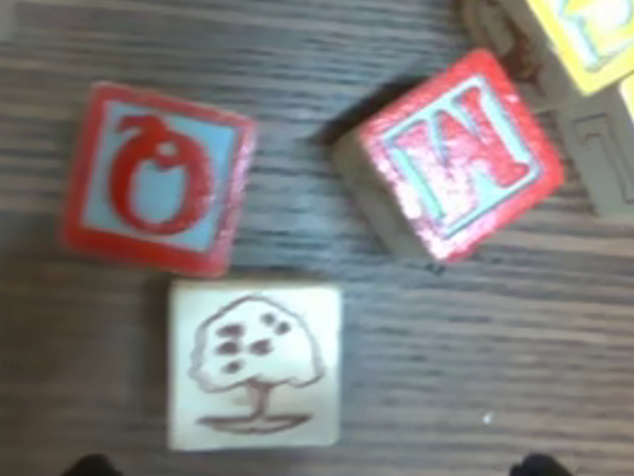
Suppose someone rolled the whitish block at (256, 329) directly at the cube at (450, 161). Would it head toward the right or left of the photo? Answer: right
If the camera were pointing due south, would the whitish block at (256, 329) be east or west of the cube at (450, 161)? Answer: east
